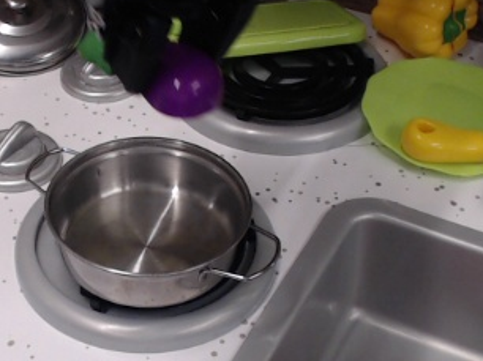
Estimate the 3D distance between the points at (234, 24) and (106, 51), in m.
0.061
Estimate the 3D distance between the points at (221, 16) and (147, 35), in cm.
5.5
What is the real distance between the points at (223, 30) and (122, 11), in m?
0.065
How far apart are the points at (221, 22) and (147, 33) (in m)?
0.056
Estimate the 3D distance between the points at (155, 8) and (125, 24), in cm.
1.5
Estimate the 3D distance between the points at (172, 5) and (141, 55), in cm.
2.6
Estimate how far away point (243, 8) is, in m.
0.441
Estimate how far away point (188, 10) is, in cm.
43.3
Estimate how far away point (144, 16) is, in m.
0.405
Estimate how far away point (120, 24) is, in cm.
41.1
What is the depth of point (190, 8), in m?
0.433
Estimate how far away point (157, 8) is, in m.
0.409
